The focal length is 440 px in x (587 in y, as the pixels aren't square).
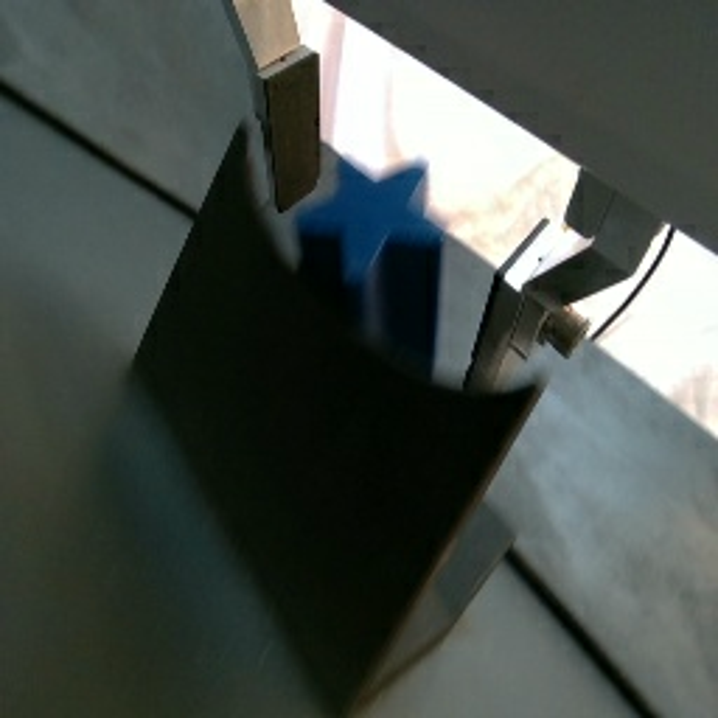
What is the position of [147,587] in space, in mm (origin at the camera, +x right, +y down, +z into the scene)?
(-44, 37, 95)

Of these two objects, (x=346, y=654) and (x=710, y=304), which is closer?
(x=346, y=654)

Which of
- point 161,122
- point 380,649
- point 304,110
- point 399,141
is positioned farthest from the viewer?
point 399,141

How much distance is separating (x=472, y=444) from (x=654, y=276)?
0.489 meters

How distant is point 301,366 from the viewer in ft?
0.402

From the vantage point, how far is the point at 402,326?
13.7 cm

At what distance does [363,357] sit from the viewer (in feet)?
0.369

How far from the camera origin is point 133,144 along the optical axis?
0.378 m

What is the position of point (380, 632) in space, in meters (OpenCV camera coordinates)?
(0.007, 0.047, 0.101)

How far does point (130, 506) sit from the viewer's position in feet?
0.357

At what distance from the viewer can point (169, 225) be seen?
355 mm

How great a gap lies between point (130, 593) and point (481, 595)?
17.9cm

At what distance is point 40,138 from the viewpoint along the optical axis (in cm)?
29.1

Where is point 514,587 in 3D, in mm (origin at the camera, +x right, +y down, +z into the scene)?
(101, 104, 269)

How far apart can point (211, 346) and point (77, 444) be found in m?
0.044

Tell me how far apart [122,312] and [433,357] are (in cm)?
13.0

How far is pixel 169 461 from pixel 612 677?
0.881 ft

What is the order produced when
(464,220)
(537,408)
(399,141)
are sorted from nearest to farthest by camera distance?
(537,408)
(464,220)
(399,141)

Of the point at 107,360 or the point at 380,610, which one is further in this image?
the point at 107,360

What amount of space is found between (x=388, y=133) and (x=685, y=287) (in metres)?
0.452

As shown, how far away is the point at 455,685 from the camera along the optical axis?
0.145 m

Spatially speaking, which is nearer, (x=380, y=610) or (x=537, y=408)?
(x=380, y=610)

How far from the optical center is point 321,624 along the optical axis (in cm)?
10.8
